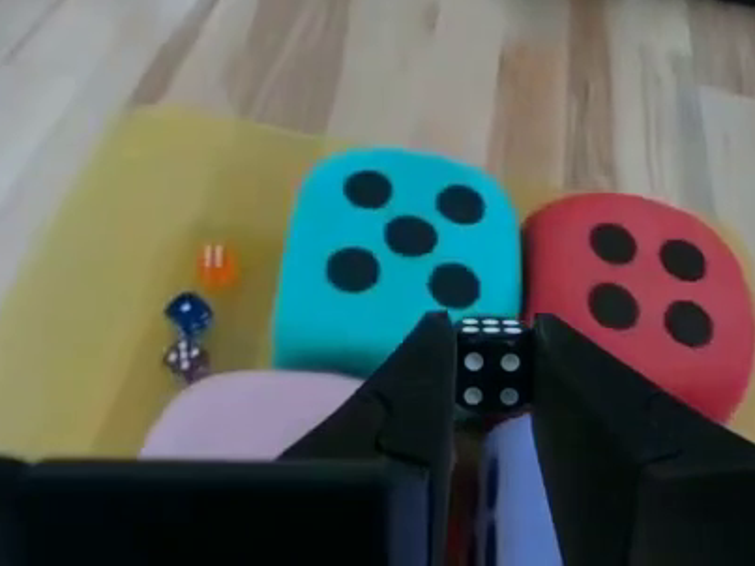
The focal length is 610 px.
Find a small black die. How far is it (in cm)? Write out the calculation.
Location: (493, 336)
Edge pixels: (493, 317), (493, 413)
Apparent span = 413 - 317 = 96 px
Actual span: about 1.6 cm
Distance from the camera = focal length * actual span / apparent span = 610 * 1.6 / 96 = 10.2 cm
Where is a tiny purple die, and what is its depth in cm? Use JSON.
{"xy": [184, 360], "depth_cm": 24.3}
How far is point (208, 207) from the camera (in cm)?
29.1
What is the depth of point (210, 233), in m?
0.284
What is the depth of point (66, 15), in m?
0.349
